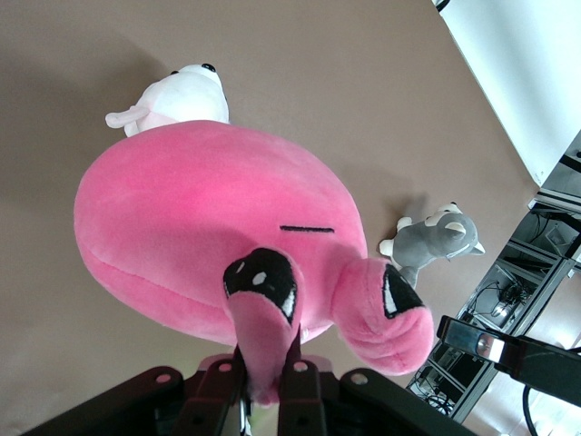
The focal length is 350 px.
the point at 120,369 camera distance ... 0.62m.
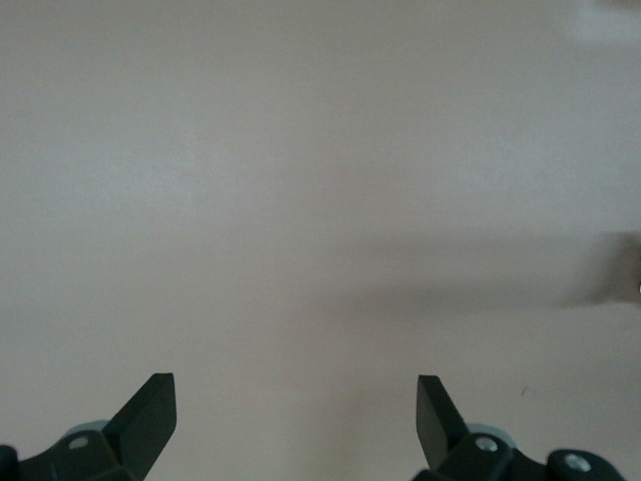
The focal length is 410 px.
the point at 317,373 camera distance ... 0.67m.
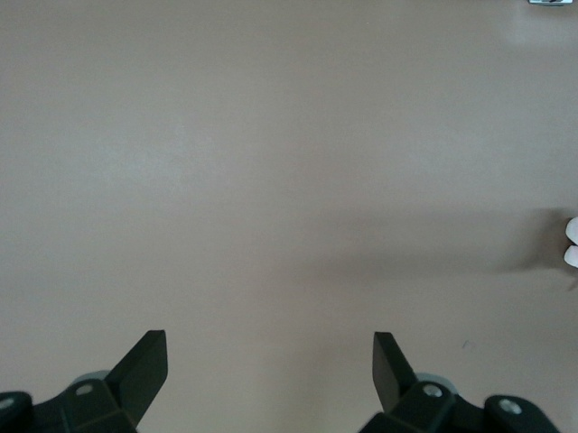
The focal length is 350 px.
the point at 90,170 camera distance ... 0.61m.
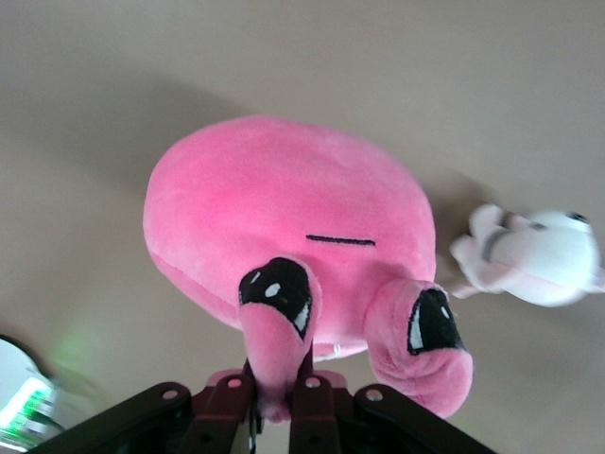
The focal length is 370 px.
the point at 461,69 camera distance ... 0.46m.
